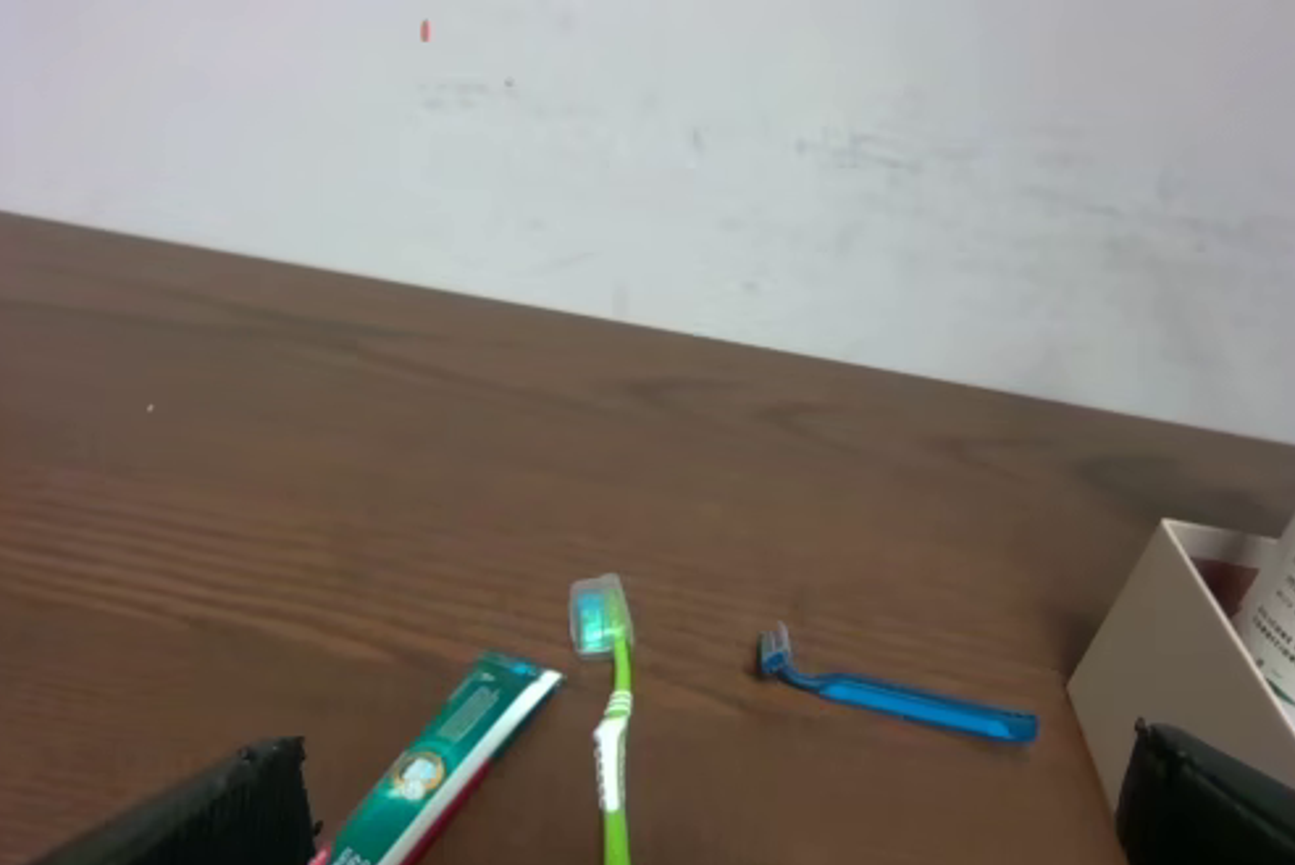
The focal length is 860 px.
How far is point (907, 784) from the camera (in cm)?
30.9
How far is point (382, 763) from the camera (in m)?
0.277
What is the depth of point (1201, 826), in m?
0.077
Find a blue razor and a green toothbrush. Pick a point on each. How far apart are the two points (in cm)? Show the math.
Blue razor: at (970, 719), depth ≈ 33.0 cm
Green toothbrush: at (602, 632), depth ≈ 33.1 cm
Gap across the image ≈ 14.6 cm
Depth gap = 33.1 − 33.0 = 0.1 cm
Total distance = √(gap across the image² + depth gap²) = √(14.6² + 0.1²) = 14.6 cm
